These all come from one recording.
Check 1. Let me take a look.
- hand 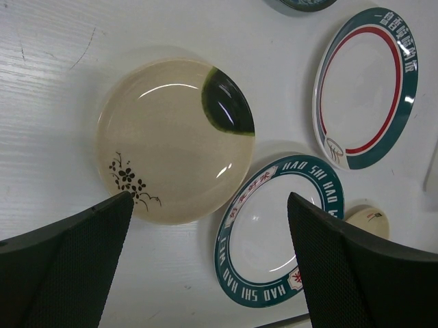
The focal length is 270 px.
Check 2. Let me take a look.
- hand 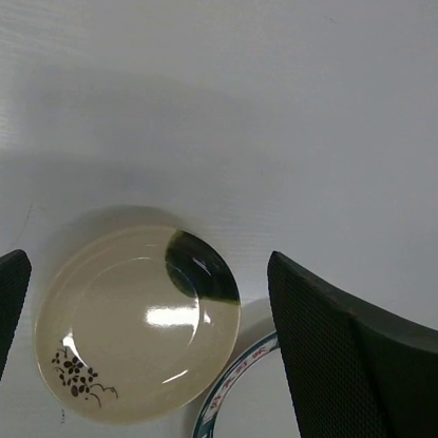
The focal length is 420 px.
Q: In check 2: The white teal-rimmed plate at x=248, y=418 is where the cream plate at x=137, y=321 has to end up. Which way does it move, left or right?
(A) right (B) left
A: A
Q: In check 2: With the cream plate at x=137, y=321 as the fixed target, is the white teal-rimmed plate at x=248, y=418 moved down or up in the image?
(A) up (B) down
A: A
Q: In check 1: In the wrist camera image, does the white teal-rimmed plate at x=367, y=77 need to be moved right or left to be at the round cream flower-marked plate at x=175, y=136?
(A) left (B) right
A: A
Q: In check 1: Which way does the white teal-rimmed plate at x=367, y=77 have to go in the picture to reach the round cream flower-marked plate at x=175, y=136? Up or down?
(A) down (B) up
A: A
